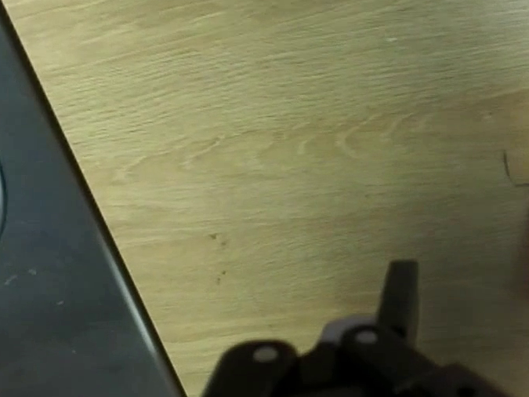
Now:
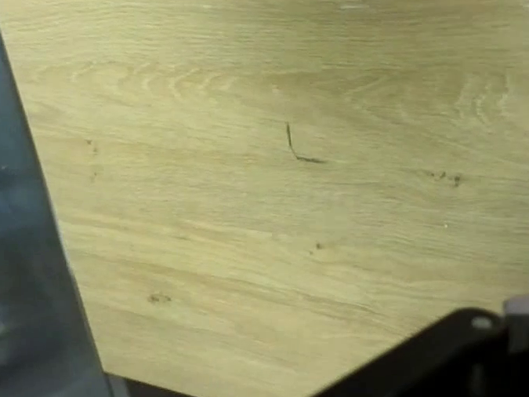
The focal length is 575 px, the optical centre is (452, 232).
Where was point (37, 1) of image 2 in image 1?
[126, 79]
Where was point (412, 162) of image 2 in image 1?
out of view
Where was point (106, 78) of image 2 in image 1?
[239, 153]
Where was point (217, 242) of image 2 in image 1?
hidden
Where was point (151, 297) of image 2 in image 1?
hidden
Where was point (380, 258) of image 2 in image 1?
out of view
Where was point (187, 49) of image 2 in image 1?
[364, 95]
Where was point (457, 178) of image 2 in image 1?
out of view
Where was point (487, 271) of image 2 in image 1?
out of view
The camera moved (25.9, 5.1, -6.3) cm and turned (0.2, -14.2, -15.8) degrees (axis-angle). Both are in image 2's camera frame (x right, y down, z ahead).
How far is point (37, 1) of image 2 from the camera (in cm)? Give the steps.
Match in image 1: (126, 79)
Lens distortion: small
Without the rotation = (126, 79) rotated by (-0.2, 14.2, 15.8) degrees = (340, 38)
Parallax in x = 340 - 37 = 303 px
Pixels from centre = 340 - 452 = -112 px
Depth = (focal length · move right - pixels from centre · move ahead) / parallax = (575 · 25.9 - (-112) · (-6.3)) / 303 = (14892.5 - 705.6) / 303 = 14186.9 / 303 = 46.8 cm
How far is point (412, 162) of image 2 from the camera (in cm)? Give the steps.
Match in image 1: out of view, so can't triangulate
Depth ≈ 39.4 cm
